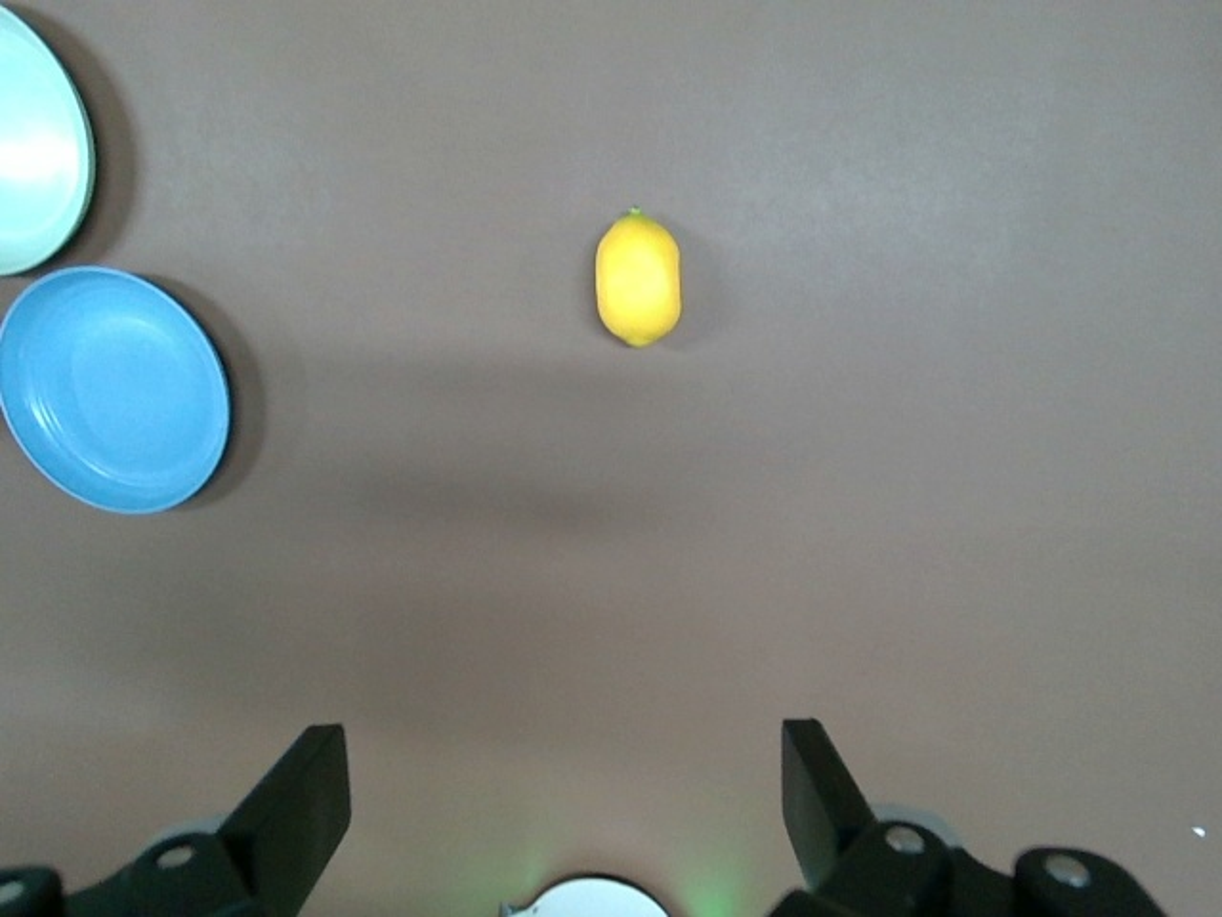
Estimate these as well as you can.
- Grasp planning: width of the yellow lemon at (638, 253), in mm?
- About 53 mm, judging by the image.
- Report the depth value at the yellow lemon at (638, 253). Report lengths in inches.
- Roughly 18.4 in from the viewpoint.
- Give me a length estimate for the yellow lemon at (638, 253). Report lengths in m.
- I'd guess 0.092 m.
